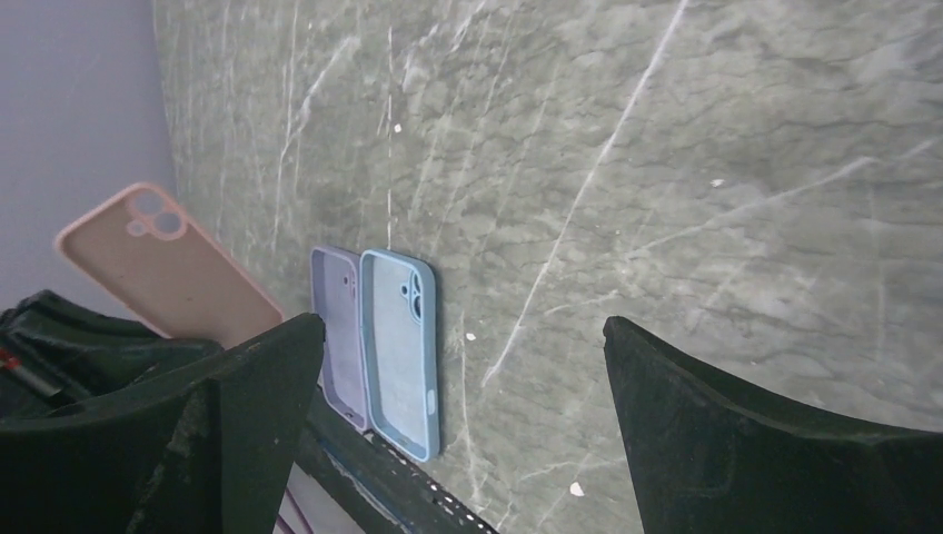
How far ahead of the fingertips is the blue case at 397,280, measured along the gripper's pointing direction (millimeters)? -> approximately 130 mm
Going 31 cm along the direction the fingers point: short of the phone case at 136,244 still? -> no
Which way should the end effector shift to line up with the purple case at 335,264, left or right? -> left
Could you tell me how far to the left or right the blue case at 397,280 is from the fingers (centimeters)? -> 5.4 cm to the left
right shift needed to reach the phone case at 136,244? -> no
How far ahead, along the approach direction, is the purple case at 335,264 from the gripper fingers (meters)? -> approximately 0.177 m
